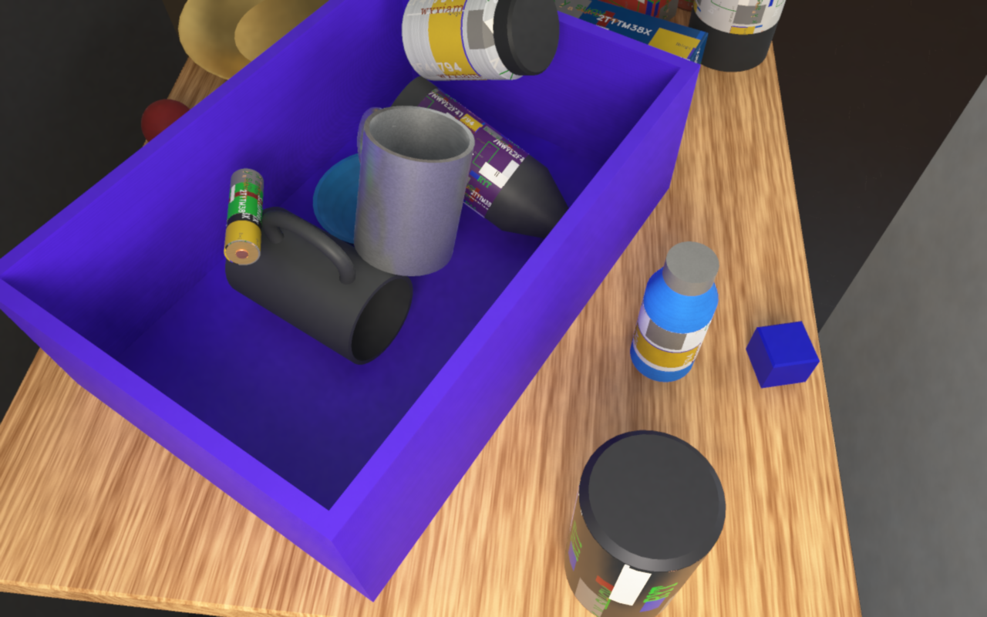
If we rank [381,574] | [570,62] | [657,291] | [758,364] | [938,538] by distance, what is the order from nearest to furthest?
[381,574] < [657,291] < [758,364] < [570,62] < [938,538]

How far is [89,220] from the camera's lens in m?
0.447

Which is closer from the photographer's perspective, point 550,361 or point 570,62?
point 550,361

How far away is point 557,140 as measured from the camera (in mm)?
620

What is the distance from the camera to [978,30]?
6.184 ft

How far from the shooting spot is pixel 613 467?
0.343 meters

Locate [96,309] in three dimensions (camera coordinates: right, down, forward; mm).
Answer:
(-257, 1, 483)

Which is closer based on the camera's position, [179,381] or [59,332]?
[59,332]

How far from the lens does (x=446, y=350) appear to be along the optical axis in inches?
20.35

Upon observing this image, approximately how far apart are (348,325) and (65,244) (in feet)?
0.561

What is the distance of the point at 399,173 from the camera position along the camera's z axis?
1.414 feet

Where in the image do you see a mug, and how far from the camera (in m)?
(410, 189), 0.437 m

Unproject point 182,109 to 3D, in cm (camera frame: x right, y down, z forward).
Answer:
(-25.4, -16.3, 60.9)

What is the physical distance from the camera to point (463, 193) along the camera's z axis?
1.530 feet

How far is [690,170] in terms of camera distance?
2.003 feet

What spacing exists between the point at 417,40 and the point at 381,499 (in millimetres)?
315

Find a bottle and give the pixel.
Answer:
(675, 312)

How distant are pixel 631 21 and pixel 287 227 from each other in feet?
1.215

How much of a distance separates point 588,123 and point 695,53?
0.392 feet
